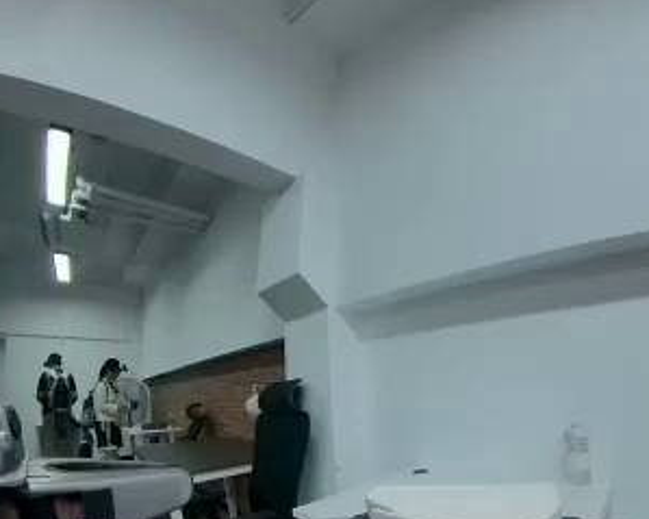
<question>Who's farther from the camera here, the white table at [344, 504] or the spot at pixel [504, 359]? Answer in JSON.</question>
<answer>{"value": "spot at pixel [504, 359]"}</answer>
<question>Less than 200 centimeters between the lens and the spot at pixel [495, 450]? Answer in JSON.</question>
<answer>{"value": true}</answer>
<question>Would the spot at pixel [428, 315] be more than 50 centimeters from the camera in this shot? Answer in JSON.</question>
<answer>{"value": true}</answer>
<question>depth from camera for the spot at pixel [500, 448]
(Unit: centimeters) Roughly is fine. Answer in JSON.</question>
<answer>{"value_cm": 85}</answer>
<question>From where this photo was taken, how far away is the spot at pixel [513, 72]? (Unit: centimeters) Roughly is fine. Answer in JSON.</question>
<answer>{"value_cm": 107}</answer>
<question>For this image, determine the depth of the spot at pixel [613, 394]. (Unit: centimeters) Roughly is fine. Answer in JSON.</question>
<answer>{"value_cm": 62}</answer>
